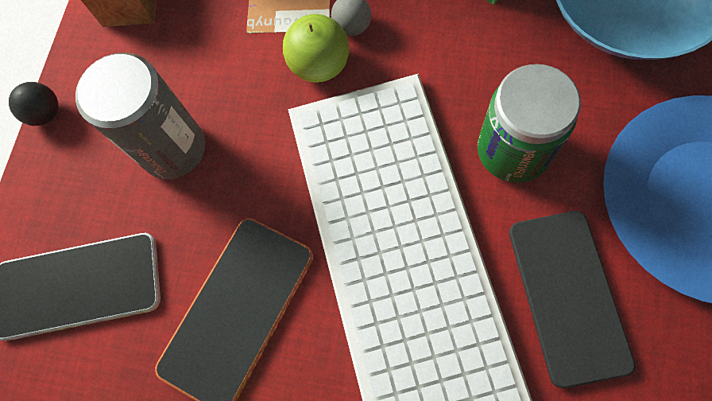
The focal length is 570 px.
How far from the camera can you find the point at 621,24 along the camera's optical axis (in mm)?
555

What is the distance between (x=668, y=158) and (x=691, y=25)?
0.135 metres

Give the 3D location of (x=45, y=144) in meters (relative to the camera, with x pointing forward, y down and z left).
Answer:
(0.564, -0.056, 0.309)

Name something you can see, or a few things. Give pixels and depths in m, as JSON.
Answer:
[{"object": "phone", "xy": [570, 300], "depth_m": 0.474}, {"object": "can", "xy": [141, 114], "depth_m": 0.431}, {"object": "jar", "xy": [528, 122], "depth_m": 0.427}]

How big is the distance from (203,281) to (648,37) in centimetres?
48.1

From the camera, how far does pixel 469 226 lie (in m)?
0.494

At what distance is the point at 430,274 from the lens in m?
0.480

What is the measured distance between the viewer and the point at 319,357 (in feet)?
1.582

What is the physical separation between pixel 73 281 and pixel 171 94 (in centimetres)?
19.4

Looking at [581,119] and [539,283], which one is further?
[581,119]

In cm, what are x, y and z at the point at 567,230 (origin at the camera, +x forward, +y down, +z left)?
(49.2, 2.6, -18.4)

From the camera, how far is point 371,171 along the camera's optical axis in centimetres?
51.3

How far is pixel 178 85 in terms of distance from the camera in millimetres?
574

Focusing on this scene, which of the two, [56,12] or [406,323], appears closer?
[406,323]

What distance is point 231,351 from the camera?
0.481 metres

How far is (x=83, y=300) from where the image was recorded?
504 millimetres

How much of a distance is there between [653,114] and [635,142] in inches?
1.28

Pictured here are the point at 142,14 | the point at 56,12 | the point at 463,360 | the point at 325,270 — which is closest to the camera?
the point at 463,360
